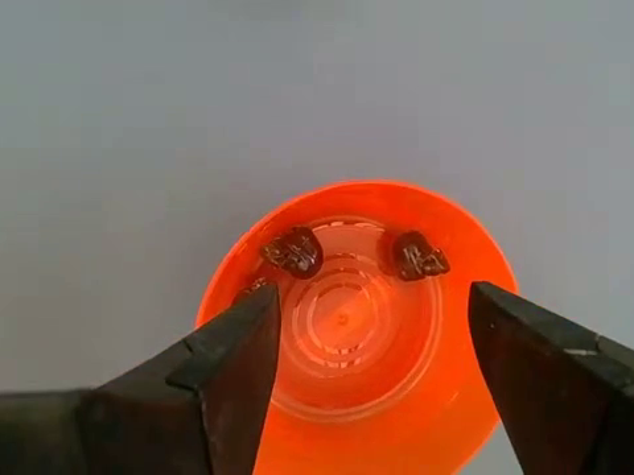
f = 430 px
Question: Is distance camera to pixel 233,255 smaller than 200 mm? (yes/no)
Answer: Yes

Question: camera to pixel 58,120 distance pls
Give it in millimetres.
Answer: Roughly 162 mm

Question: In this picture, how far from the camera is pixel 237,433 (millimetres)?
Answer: Roughly 74 mm

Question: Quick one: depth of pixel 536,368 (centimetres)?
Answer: Roughly 7.6 cm

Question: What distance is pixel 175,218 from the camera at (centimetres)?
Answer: Roughly 17.2 cm

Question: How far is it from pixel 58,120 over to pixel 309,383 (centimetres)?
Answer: Roughly 14.3 cm

